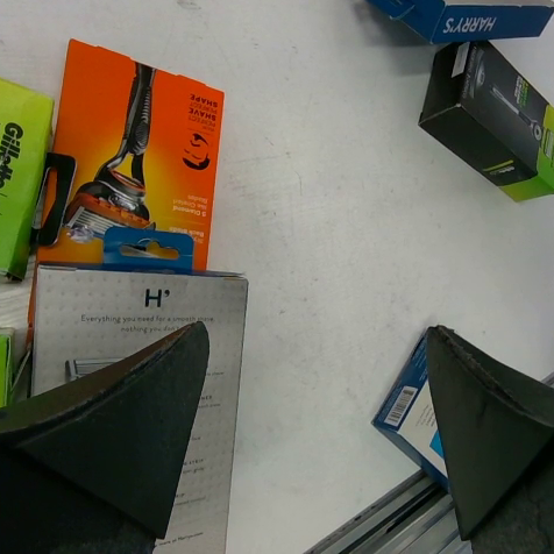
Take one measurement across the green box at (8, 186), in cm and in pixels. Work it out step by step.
Real size: about 10.0 cm
Opposite edges: (8, 82), (8, 278)
Apparent size = 278 - 82 = 196 px
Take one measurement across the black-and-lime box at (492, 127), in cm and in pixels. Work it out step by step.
Real size: about 11.0 cm
Opposite edges: (466, 161), (528, 82)
Apparent size = sqrt((528 - 466)^2 + (161 - 82)^2) = 100 px
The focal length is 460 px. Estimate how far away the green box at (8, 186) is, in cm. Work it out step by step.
Distance = focal length * real size / apparent size = 460 * 10.0 / 196 = 23.5 cm
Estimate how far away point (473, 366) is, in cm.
10.6
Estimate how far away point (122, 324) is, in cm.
24.6
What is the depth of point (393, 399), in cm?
41.3
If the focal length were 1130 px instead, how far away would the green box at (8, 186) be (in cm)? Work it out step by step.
Distance = focal length * real size / apparent size = 1130 * 10.0 / 196 = 57.7 cm
